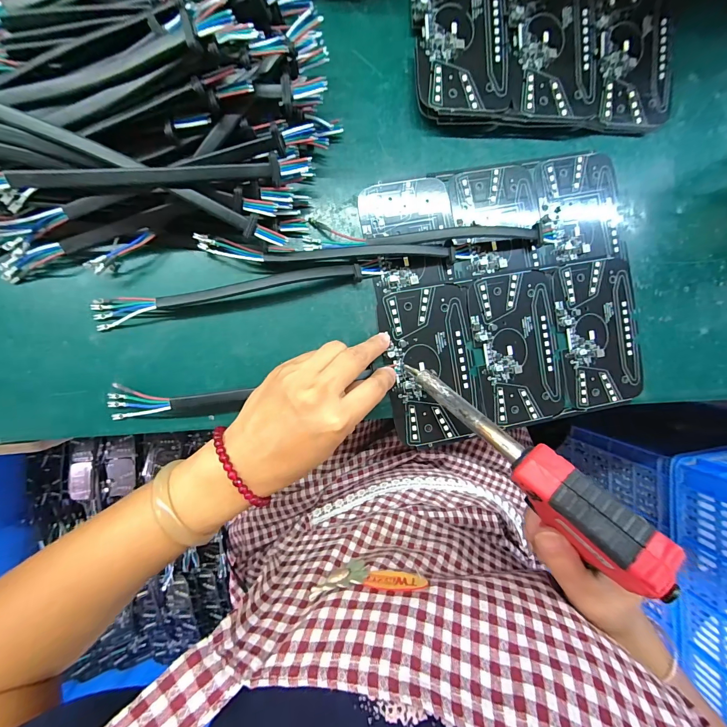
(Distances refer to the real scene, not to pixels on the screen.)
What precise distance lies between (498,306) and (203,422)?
260 mm

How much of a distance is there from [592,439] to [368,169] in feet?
3.019

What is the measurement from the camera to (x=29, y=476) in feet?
2.399

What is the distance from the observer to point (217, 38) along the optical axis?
18.5 cm

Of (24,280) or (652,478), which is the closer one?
(24,280)

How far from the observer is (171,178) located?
0.209 m

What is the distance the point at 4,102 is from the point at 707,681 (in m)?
1.256

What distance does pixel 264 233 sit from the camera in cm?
23.4

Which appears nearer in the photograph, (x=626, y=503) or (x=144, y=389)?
(x=144, y=389)

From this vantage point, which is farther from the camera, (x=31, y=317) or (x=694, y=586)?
(x=694, y=586)

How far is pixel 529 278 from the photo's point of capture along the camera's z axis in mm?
288

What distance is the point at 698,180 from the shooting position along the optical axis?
310 millimetres

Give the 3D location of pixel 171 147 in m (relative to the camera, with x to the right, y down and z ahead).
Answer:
(-0.126, -0.141, 0.216)

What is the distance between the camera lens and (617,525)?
0.562 ft

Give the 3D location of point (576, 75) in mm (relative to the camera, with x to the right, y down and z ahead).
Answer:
(178, -241, 276)

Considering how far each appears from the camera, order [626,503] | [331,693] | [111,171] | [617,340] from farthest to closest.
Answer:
1. [626,503]
2. [617,340]
3. [111,171]
4. [331,693]

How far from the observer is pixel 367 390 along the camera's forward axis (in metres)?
0.221

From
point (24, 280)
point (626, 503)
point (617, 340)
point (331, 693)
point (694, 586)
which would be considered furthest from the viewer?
point (626, 503)

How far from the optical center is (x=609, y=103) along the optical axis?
0.944 ft

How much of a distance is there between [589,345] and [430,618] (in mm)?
255

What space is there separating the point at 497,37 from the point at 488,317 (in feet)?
0.735

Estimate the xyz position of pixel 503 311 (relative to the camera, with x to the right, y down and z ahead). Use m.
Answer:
(0.122, -0.045, 0.286)

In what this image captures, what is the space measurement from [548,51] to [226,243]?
306 mm
